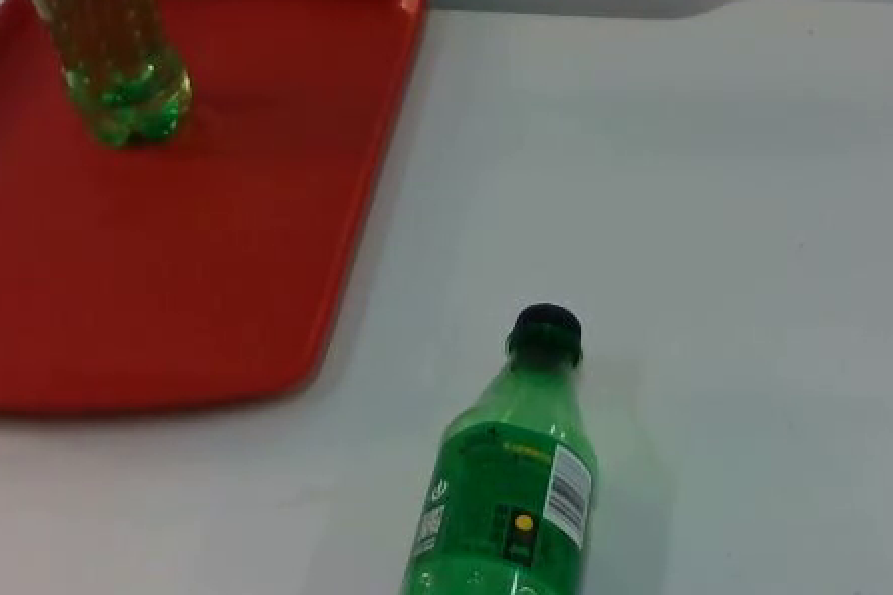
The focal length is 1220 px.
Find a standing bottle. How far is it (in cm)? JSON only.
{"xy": [105, 45], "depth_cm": 61.0}
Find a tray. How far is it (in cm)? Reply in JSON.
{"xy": [145, 243], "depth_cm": 60.5}
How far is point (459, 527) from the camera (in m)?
0.41
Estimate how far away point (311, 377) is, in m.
0.54
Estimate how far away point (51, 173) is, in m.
0.65
